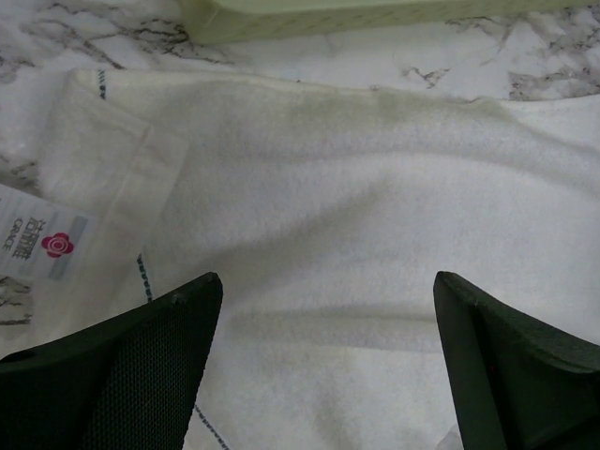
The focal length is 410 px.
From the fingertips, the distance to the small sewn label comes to 12.2 cm.
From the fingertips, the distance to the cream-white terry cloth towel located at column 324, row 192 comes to 7.6 cm.
